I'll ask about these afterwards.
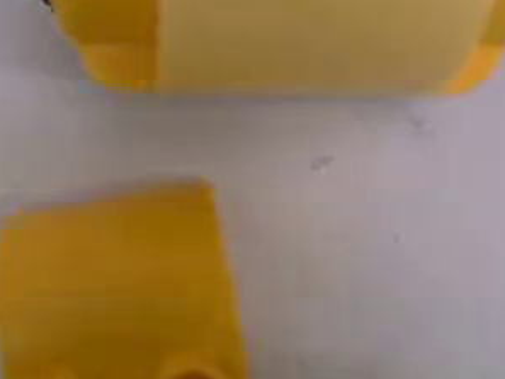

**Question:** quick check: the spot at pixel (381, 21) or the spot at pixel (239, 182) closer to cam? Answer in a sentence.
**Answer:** Looking at the spot at pixel (381, 21) and the spot at pixel (239, 182), the camera sits closer to the spot at pixel (381, 21).

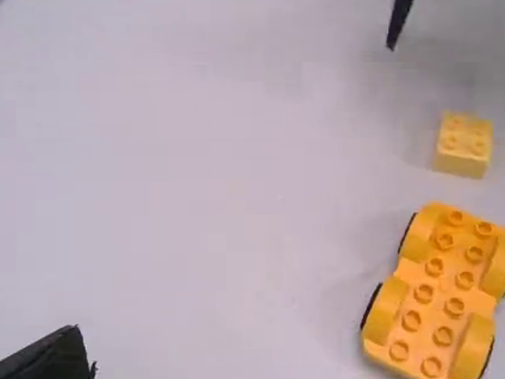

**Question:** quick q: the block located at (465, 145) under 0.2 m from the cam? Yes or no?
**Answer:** no

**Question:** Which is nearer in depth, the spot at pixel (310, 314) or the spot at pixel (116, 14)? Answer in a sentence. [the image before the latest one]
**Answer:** The spot at pixel (310, 314) and the spot at pixel (116, 14) differ in depth, and the closer of them is the spot at pixel (116, 14).

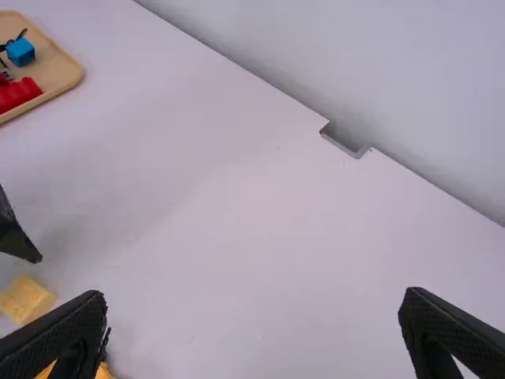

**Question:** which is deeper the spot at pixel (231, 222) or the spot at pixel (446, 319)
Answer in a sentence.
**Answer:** Of the spot at pixel (231, 222) and the spot at pixel (446, 319), the one farther from the camera is the spot at pixel (231, 222).

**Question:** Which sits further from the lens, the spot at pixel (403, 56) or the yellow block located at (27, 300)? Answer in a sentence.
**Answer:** Of the yellow block located at (27, 300) and the spot at pixel (403, 56), the camera is farther from the spot at pixel (403, 56).

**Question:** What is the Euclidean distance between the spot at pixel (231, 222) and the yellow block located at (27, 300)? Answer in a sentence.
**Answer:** The Euclidean distance from the spot at pixel (231, 222) to the yellow block located at (27, 300) measures 0.203 m.

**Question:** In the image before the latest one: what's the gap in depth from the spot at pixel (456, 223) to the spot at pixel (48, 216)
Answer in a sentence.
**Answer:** The extra depth of the spot at pixel (48, 216) over the spot at pixel (456, 223) is 0.078 m.

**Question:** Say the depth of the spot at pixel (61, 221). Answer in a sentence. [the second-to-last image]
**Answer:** Along the camera's viewing axis, the spot at pixel (61, 221) is 0.314 m out.

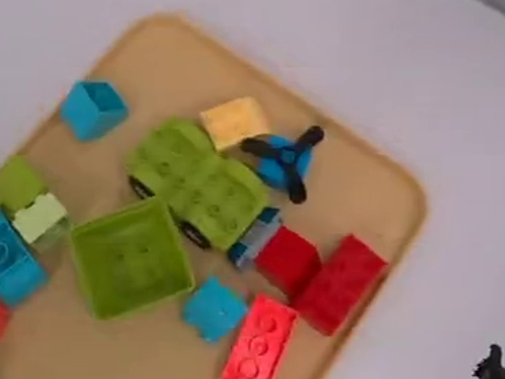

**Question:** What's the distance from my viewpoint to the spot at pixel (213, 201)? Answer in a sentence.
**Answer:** Seen from the camera, the spot at pixel (213, 201) lies at a depth of 0.365 m.

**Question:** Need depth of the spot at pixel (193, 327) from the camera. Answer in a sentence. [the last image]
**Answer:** From where the picture was taken, the spot at pixel (193, 327) is about 0.359 m away.

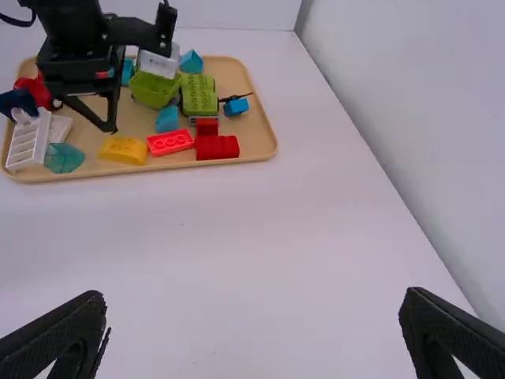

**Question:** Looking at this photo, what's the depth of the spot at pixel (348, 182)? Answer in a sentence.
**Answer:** Measured from the camera, the spot at pixel (348, 182) is 0.497 m away.

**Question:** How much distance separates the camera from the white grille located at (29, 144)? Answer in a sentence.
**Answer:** In camera coordinates, the white grille located at (29, 144) has a depth of 0.393 m.

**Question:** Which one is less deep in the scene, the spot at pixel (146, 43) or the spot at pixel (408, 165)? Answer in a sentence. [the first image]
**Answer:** Depth-wise, of the spot at pixel (146, 43) and the spot at pixel (408, 165), the nearer is the spot at pixel (146, 43).

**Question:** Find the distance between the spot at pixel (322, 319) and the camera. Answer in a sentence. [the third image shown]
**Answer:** The range from the camera to the spot at pixel (322, 319) is 0.291 m.

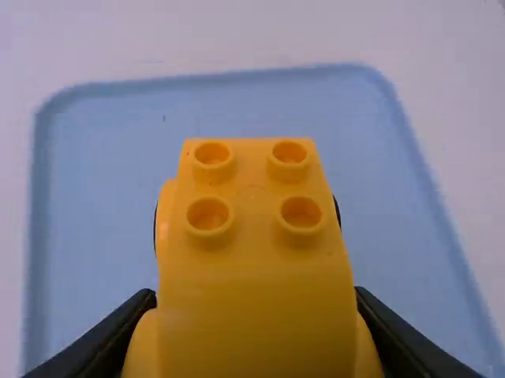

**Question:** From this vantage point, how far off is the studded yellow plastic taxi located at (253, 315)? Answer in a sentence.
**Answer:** Looking through the camera, the studded yellow plastic taxi located at (253, 315) is about 0.064 m away.

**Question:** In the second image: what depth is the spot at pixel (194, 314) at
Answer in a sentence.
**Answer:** Looking through the camera, the spot at pixel (194, 314) is about 0.263 m away.

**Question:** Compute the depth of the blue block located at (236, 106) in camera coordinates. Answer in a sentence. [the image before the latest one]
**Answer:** From the lens, the blue block located at (236, 106) is about 0.502 m away.

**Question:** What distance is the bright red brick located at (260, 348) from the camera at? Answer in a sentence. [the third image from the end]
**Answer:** Seen from the camera, the bright red brick located at (260, 348) lies at a depth of 0.351 m.

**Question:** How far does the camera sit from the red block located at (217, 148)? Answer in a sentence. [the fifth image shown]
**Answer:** The depth of the red block located at (217, 148) is 0.454 m.

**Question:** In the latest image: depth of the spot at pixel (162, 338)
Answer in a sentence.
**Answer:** The z-distance from the camera to the spot at pixel (162, 338) is 0.063 m.

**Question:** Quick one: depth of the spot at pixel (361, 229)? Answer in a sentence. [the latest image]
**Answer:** The z-distance from the camera to the spot at pixel (361, 229) is 0.216 m.

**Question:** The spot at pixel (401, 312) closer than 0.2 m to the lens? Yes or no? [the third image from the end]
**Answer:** no

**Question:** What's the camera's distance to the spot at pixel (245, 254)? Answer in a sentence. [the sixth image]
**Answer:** In camera coordinates, the spot at pixel (245, 254) has a depth of 0.069 m.

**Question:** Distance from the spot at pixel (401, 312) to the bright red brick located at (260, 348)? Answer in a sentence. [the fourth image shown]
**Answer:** A straight line from the bright red brick located at (260, 348) to the spot at pixel (401, 312) would be 0.105 m long.

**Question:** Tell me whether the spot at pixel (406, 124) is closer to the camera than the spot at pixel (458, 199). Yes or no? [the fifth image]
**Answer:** no

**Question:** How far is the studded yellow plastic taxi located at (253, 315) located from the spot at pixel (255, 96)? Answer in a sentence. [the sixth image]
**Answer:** The 3D distance between the studded yellow plastic taxi located at (253, 315) and the spot at pixel (255, 96) comes to 0.208 m.

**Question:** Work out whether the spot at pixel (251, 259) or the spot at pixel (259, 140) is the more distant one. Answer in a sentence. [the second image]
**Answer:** Between the spot at pixel (251, 259) and the spot at pixel (259, 140), the one lying at greater depth is the spot at pixel (259, 140).

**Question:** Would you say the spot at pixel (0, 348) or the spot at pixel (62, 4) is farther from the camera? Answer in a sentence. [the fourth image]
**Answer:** Ranking the spot at pixel (0, 348) and the spot at pixel (62, 4) by depth, the farther comes out as the spot at pixel (62, 4).

